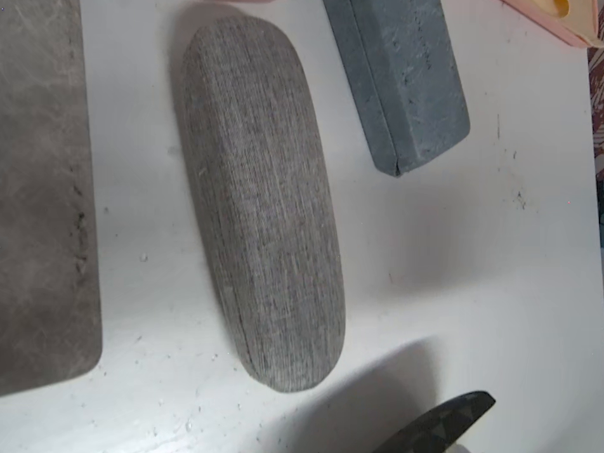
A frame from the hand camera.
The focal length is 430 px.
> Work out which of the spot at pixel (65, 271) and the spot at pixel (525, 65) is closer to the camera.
The spot at pixel (65, 271).
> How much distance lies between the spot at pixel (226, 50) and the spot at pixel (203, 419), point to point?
15.4 cm.
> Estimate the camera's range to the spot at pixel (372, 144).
28.3 cm.
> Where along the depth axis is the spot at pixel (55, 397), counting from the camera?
14.9 cm.
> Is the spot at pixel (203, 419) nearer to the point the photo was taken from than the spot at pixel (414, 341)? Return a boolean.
True
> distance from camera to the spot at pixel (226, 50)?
17.8 cm.
